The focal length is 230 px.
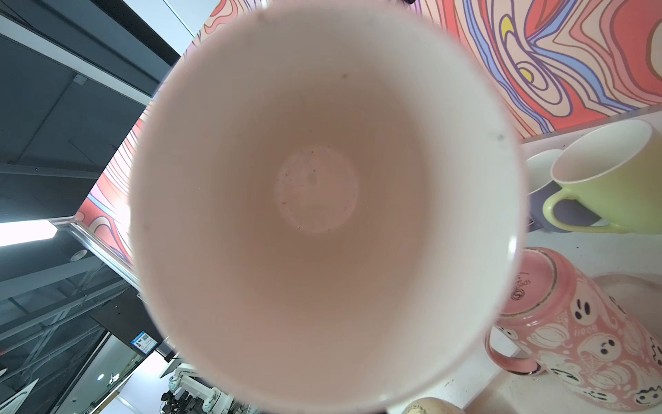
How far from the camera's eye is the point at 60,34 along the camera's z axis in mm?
1932

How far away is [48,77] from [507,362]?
3.678m

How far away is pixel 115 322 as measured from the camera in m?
0.784

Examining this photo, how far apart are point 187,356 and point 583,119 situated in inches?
28.65

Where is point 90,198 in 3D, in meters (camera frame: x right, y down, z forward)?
(-0.778, -0.027, 0.793)

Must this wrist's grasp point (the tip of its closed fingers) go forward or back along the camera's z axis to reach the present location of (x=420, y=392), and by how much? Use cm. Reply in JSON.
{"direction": "back", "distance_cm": 4.5}

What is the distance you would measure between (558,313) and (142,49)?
11.221 feet

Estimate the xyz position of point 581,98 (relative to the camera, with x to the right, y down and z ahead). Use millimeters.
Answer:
(503, -192, 441)

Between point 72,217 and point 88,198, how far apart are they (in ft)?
0.258

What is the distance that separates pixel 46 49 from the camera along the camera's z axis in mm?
1329

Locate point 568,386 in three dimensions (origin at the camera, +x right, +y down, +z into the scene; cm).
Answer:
(23.4, 15.7, 21.6)

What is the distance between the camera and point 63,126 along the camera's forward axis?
249.3cm

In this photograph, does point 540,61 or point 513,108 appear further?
point 513,108

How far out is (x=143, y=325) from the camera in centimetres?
81.5

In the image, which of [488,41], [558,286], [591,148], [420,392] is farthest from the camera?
[488,41]

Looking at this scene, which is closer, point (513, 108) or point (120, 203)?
point (513, 108)

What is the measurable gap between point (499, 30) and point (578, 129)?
9.64 inches

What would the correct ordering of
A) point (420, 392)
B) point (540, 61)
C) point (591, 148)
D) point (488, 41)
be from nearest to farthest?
point (420, 392) < point (591, 148) < point (540, 61) < point (488, 41)

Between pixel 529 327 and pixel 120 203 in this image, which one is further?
pixel 120 203

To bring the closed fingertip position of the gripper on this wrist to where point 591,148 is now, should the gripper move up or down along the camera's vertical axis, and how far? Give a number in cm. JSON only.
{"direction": "up", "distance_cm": 11.7}

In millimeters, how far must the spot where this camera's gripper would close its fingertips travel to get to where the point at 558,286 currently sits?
220

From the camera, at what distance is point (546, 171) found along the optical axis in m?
0.362

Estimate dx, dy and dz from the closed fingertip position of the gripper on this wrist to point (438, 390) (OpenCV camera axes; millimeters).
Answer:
(185, 211, 257)

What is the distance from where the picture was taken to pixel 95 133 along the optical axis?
2.743 meters

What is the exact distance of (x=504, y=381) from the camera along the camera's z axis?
285mm

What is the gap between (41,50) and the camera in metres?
1.320

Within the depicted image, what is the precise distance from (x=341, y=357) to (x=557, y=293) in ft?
0.746
